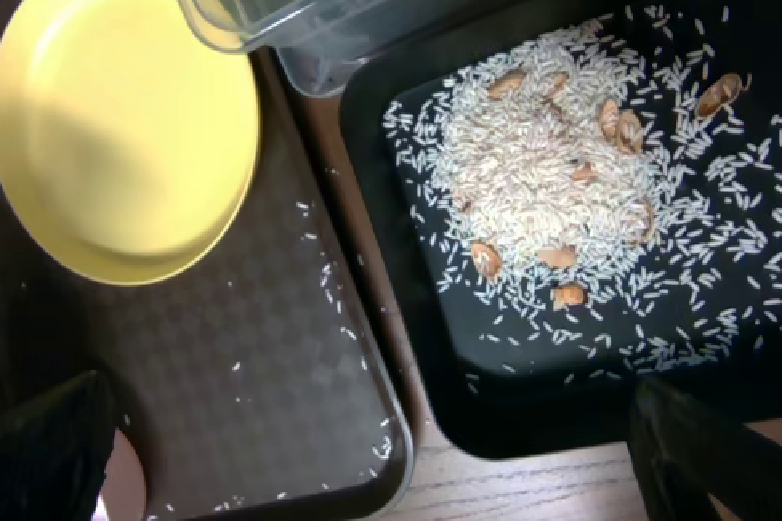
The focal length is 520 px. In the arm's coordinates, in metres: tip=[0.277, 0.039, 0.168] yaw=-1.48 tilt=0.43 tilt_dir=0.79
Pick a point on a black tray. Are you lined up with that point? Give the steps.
Black tray: at (531, 415)
Spot straight below the gripper: (466, 266)
Offset right in the picture ≈ 0.035 m
Offset up in the picture ≈ -0.072 m
Picture right, in the arm's axes = (cos(yaw), sin(yaw)) = (cos(-1.48), sin(-1.48)) = (0.091, -0.996)
Picture up, in the arm's axes = (-sin(yaw), cos(yaw)) = (0.996, 0.091)
Move = offset right × picture right + offset up × picture up = 0.035 × (0.091, -0.996) + (-0.072) × (0.996, 0.091) = (-0.069, -0.041) m
Goal = tip + move = (0.277, 0.039) + (-0.069, -0.041) = (0.208, -0.002) m
Distance to move = √((-0.069)² + (-0.041)²) = 0.080 m
Lined up (within 0.02 m)? 0.080 ≥ 0.02, so no
